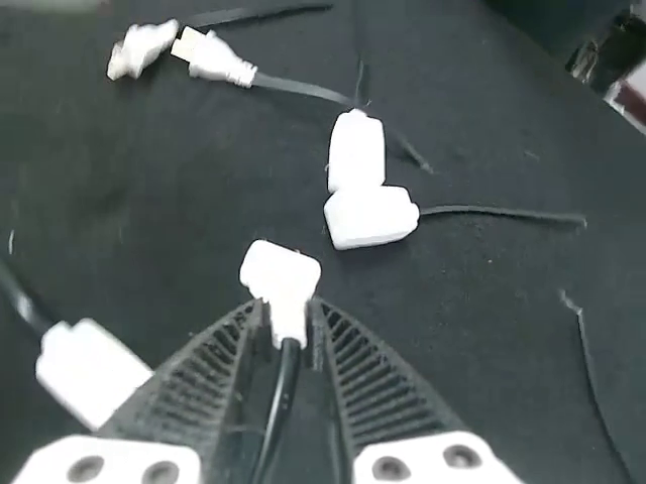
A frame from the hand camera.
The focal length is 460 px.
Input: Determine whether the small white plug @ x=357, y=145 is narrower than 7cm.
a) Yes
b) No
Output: a) Yes
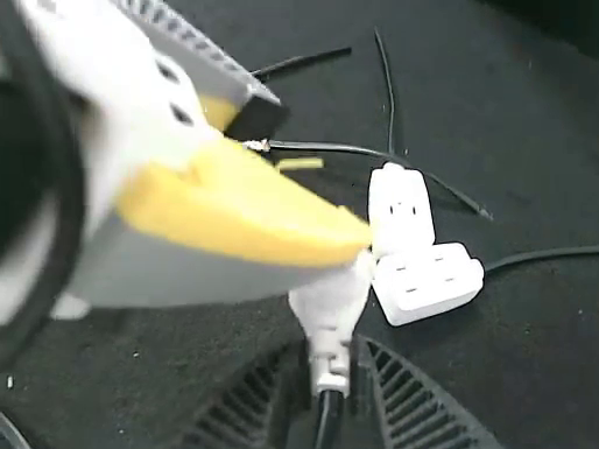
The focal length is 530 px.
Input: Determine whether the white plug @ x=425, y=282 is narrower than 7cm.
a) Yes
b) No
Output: a) Yes
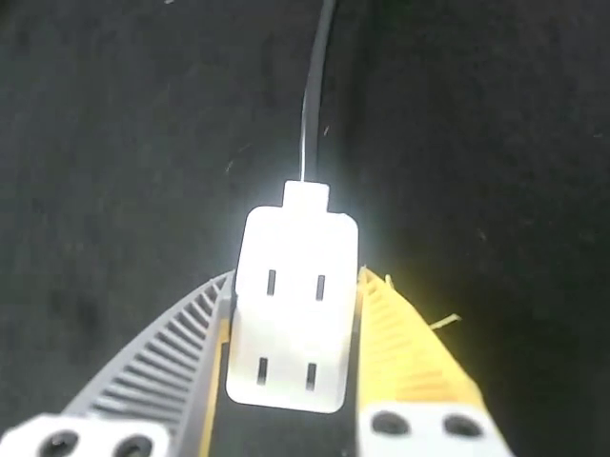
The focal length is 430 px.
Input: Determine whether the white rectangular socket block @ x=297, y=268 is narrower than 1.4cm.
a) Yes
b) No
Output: b) No
